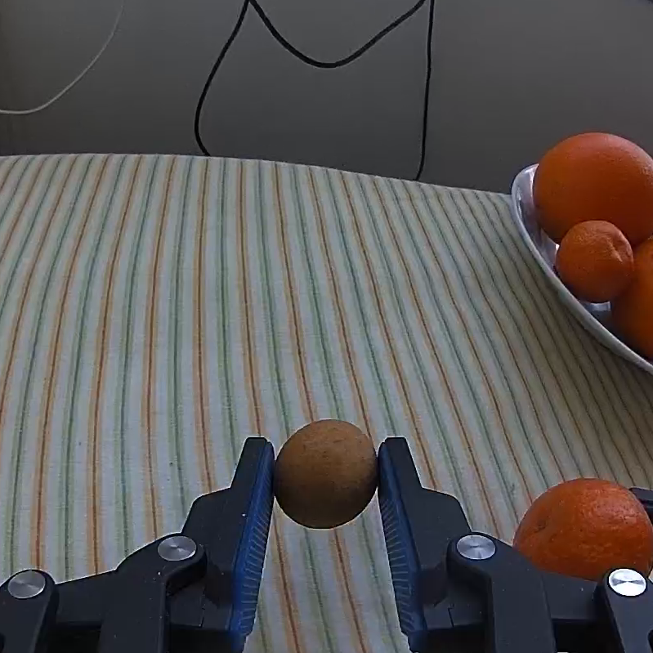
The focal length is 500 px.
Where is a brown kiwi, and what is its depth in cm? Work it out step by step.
Location: (325, 474)
Opposite edges: (326, 419), (326, 529)
Apparent span = 529 - 419 = 110 px
Physical span ≈ 2.6 cm
Distance from the camera = focal length * physical span / apparent span = 500 * 2.6 / 110 = 11.8 cm
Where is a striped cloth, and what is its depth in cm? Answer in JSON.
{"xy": [50, 311], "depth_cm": 17.5}
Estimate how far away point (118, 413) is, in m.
0.157
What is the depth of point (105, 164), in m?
0.242
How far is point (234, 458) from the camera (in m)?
0.157
